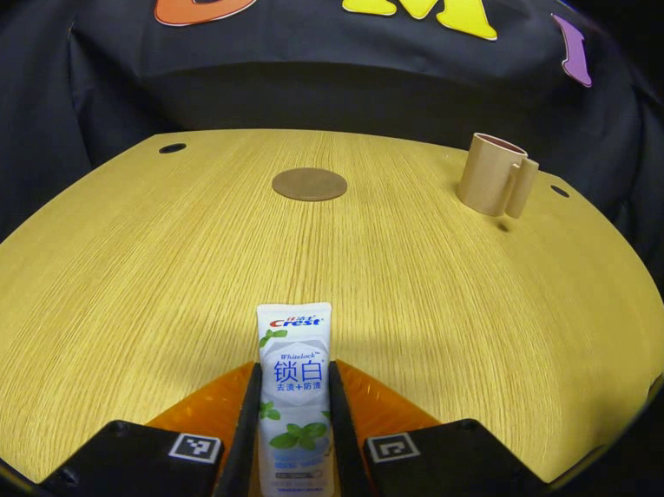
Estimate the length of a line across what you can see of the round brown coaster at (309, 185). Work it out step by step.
Physical size ≈ 9.9 cm
Opposite edges: (272, 184), (347, 184)
Size in the image = 347 - 272 = 75 px
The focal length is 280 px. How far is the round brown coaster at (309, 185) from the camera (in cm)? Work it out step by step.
Distance from the camera = focal length · physical size / size in the image = 280 · 9.9 / 75 = 37.0 cm
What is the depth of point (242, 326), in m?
0.185
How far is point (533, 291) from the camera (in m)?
0.208
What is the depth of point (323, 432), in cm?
10.2
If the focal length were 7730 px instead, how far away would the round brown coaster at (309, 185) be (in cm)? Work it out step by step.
Distance from the camera = focal length · physical size / size in the image = 7730 · 9.9 / 75 = 1020.4 cm
